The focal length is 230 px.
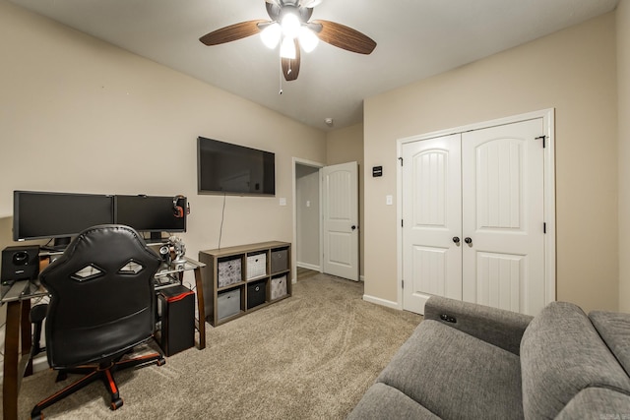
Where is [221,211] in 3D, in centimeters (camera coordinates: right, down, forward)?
(-117, 2, 295)

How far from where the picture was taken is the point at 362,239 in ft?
13.1

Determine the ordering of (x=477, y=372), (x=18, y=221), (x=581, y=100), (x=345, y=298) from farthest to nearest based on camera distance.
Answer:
(x=345, y=298) > (x=581, y=100) > (x=18, y=221) > (x=477, y=372)

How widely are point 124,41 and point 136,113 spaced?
23.7 inches

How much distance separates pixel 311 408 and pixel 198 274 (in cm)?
137

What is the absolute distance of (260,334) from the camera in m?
2.28

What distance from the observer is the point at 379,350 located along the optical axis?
202 cm

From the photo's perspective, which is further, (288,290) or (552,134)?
(288,290)

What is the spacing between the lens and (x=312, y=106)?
11.2 ft

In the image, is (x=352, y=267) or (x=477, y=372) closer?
(x=477, y=372)

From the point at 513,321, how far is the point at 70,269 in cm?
244

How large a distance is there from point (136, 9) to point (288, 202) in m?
2.62

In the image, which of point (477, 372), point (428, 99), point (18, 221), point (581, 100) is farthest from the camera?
point (428, 99)

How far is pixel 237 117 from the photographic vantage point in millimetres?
3107

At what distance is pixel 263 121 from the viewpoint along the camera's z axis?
341cm

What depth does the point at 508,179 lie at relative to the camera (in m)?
2.21

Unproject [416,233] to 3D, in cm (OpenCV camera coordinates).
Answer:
(120, 28, 275)

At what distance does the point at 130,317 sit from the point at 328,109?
327 cm

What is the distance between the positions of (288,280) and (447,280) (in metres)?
1.95

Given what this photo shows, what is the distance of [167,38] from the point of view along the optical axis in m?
2.07

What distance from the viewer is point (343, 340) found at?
7.13 ft

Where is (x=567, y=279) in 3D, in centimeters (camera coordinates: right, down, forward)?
(212, 59, 196)

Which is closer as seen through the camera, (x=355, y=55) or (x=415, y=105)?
(x=355, y=55)
